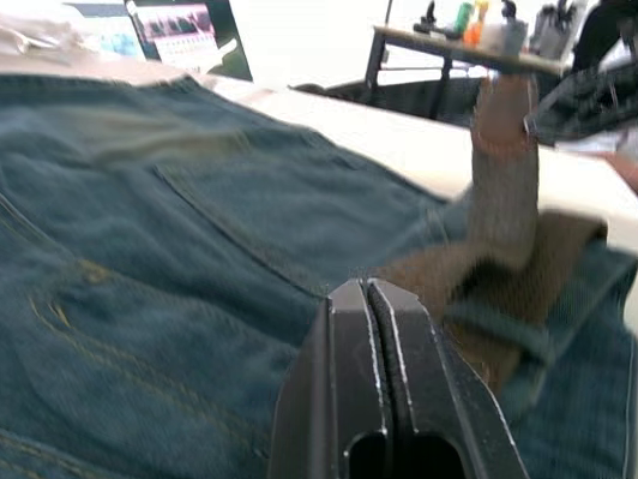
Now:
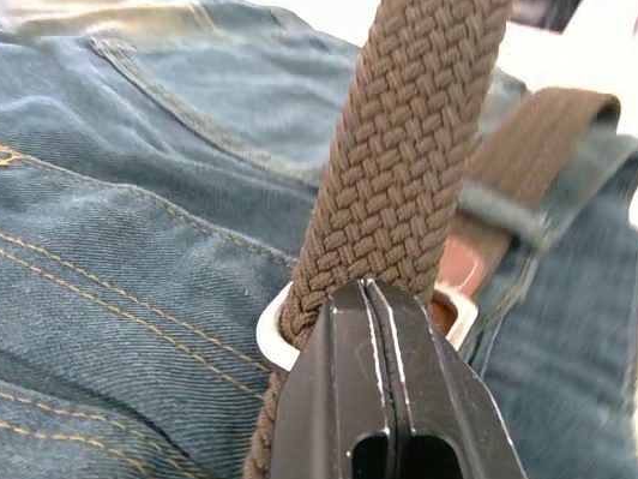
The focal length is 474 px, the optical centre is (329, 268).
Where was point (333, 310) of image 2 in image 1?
on the gripper
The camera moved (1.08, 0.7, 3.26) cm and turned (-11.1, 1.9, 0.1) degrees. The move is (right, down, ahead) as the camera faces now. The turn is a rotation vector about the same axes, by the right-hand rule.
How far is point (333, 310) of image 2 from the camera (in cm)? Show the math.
Same point in image 1: it moves with the camera, so can't triangulate
Depth by eye ≈ 7.6 cm
